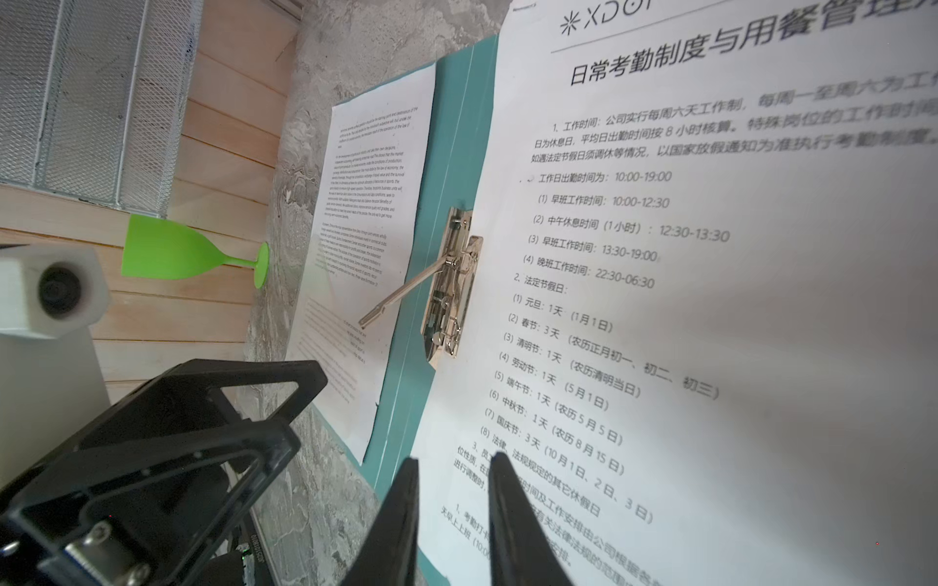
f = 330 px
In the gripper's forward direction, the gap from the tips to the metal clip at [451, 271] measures 13 cm.
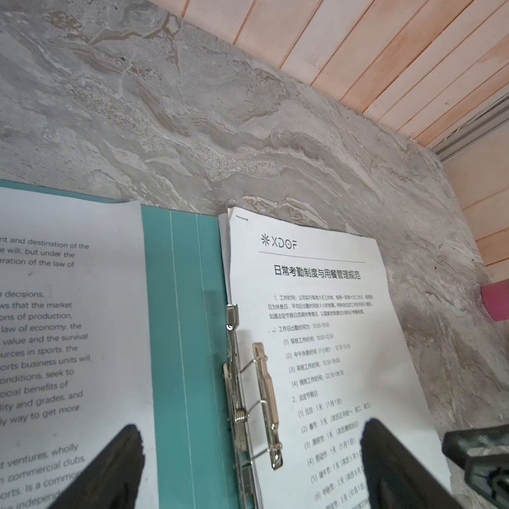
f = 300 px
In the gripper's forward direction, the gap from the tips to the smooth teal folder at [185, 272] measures 12 cm.
